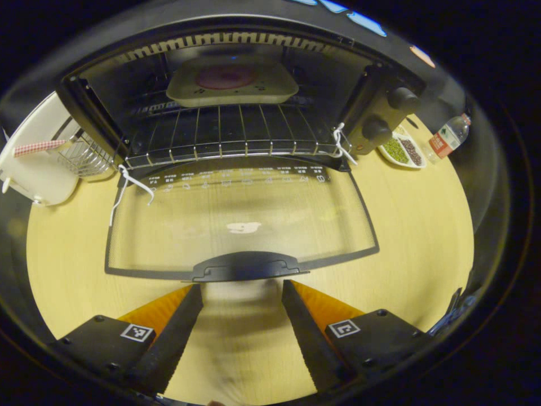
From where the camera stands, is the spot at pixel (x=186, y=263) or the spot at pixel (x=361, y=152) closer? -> the spot at pixel (x=186, y=263)
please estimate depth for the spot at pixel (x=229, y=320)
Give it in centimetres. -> 14.1cm
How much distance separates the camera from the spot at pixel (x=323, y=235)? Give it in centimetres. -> 19.3cm
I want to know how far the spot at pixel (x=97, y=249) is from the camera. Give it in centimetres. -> 14.1cm
